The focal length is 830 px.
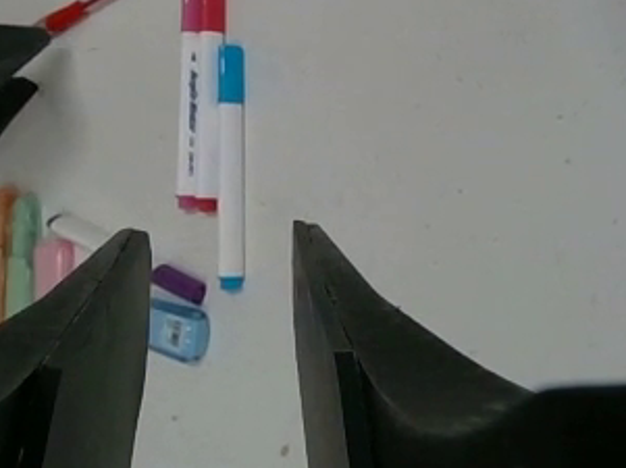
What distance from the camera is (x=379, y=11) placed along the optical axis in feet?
1.20

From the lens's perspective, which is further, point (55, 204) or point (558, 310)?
point (55, 204)

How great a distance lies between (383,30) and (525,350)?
0.15 meters

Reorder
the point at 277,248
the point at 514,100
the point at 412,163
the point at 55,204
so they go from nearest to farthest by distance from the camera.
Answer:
the point at 514,100 → the point at 412,163 → the point at 277,248 → the point at 55,204

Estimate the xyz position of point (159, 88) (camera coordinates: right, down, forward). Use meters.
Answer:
(-0.085, -0.080, 0.443)

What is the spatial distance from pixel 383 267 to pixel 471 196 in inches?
1.99

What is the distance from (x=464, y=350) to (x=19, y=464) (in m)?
0.29

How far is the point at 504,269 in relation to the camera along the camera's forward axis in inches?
13.25

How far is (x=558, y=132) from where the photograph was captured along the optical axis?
0.32m

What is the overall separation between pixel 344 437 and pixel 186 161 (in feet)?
1.18

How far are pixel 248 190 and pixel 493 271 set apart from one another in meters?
0.13

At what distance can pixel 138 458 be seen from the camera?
1.470 feet

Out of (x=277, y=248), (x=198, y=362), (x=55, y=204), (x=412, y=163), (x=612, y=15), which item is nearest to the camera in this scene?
(x=612, y=15)

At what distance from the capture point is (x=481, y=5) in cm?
34.0

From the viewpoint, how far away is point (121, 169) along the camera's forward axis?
458mm

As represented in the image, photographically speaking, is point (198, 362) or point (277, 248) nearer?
point (277, 248)

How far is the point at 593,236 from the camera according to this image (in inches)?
12.48

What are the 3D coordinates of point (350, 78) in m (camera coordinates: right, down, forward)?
(0.017, -0.072, 0.375)

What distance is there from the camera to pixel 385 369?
0.09 meters

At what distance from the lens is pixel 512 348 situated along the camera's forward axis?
0.34 m

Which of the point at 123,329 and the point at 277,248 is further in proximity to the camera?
the point at 277,248

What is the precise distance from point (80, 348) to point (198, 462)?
350mm

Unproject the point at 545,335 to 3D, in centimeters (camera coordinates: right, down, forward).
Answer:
(8.8, 3.8, 32.7)
